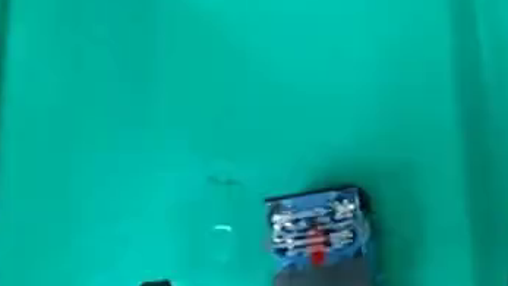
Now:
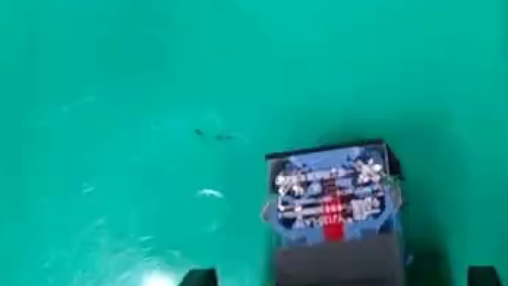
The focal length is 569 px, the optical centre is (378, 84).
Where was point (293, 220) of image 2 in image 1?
[285, 250]
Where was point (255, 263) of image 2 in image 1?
[259, 283]
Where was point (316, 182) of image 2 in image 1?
[303, 219]
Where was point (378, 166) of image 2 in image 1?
[351, 205]
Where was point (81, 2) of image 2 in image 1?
[114, 72]
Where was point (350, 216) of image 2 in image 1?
[329, 245]
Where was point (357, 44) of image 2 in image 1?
[338, 104]
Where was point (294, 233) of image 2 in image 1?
[286, 260]
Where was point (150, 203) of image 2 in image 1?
[174, 236]
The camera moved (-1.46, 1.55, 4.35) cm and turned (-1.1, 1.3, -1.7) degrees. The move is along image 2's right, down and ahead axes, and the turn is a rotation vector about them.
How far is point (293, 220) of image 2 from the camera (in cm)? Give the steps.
Same point in image 1: (285, 250)
Lens distortion: small
Without the rotation = (285, 250) rotated by (1.1, -1.3, 1.7) degrees = (268, 236)
Disparity in x = 268 - 293 = -25 px
Pixels from centre = 268 - 378 = -110 px
Depth = (focal length * move right - pixels from centre * move ahead) / disparity = (569 * (-1.46) - (-110) * 4.35) / (-25) = (-830.74 - (-478.5)) / (-25) = -352.24 / (-25) = 14.1 cm
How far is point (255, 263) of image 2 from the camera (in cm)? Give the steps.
Same point in image 1: (259, 283)
Lens distortion: small
Without the rotation = (259, 283) rotated by (1.1, -1.3, 1.7) degrees = (241, 268)
Disparity in x = 241 - 255 = -14 px
Pixels from centre = 241 - 378 = -137 px
Depth = (focal length * move right - pixels from centre * move ahead) / disparity = (569 * (-1.46) - (-137) * 4.35) / (-14) = (-830.74 - (-595.95)) / (-14) = -234.79 / (-14) = 16.8 cm
